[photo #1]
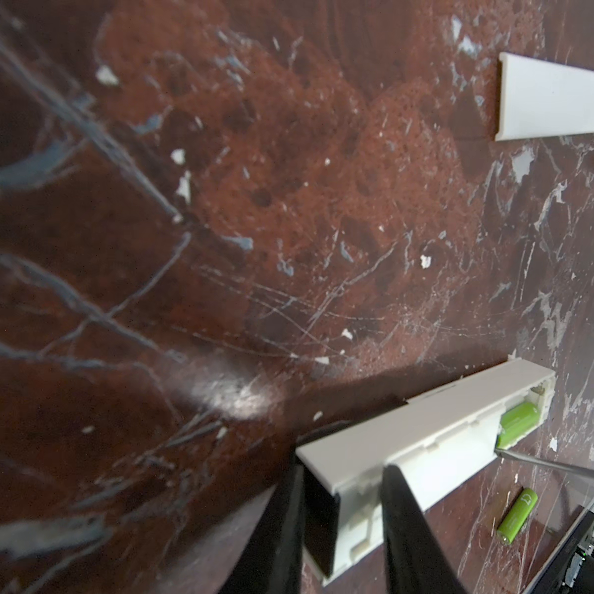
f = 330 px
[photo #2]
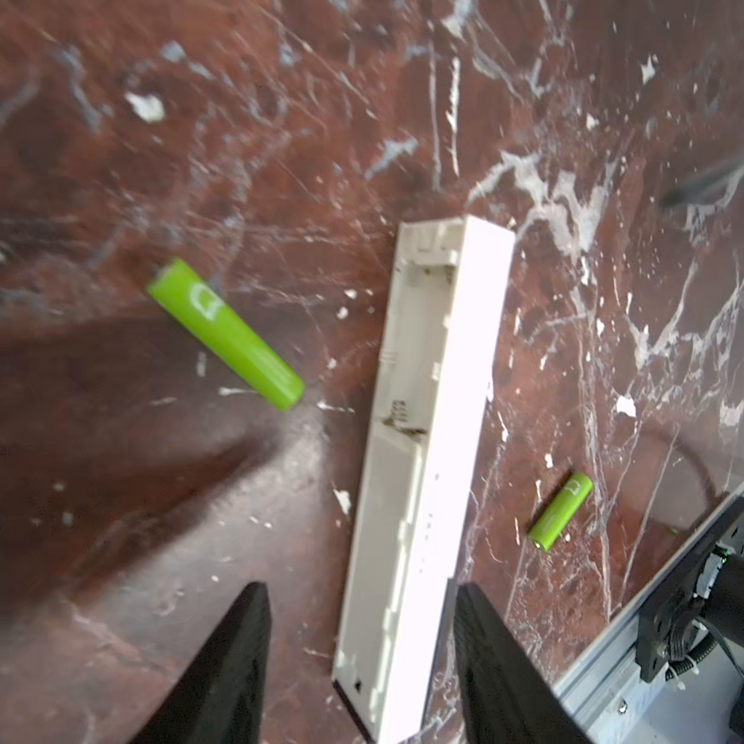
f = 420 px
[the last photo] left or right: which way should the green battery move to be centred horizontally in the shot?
Right
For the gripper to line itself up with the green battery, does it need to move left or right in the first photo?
Right
